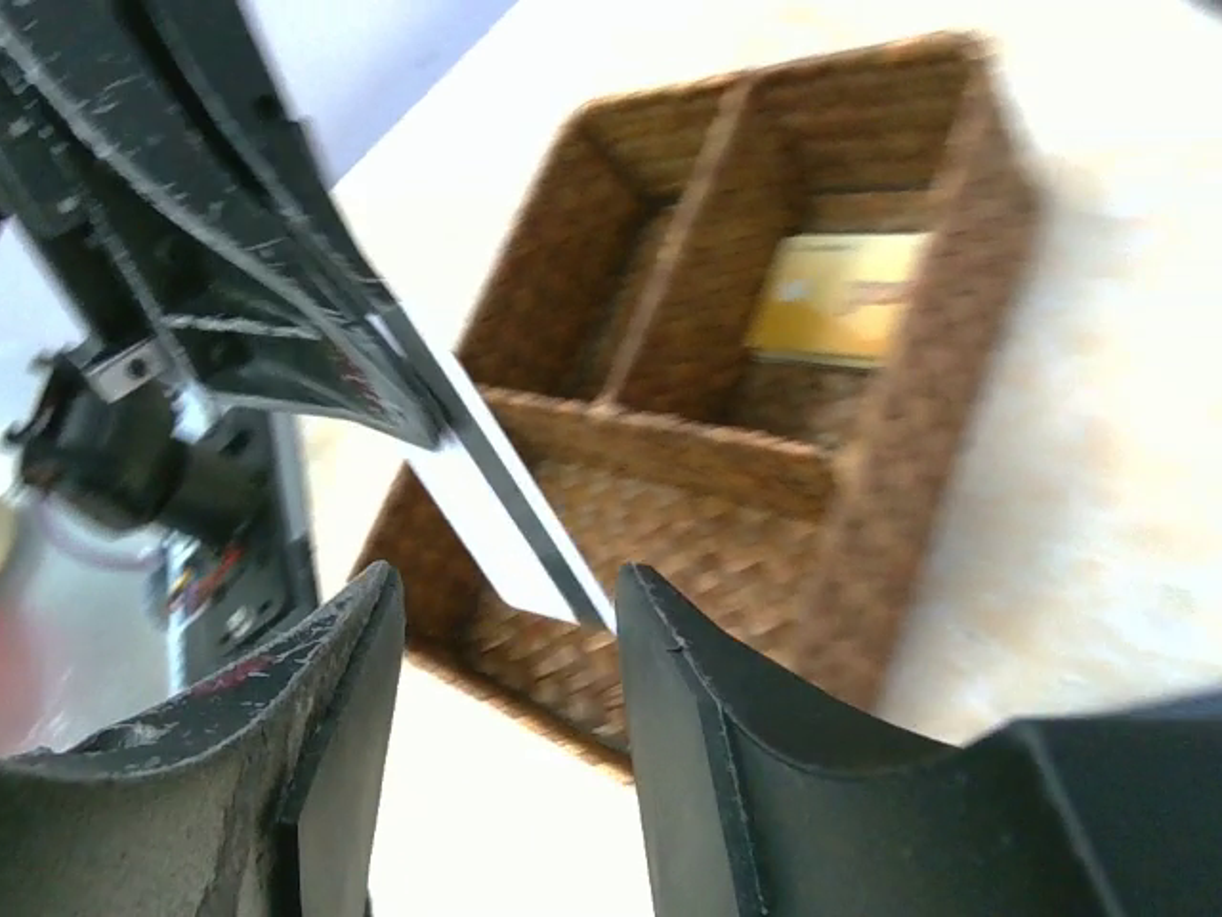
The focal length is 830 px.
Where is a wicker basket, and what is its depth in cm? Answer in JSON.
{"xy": [745, 472], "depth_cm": 28.3}
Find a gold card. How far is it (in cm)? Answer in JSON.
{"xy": [835, 295], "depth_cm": 33.1}
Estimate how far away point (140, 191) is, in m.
0.17
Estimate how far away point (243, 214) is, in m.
0.17
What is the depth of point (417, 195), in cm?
59.6
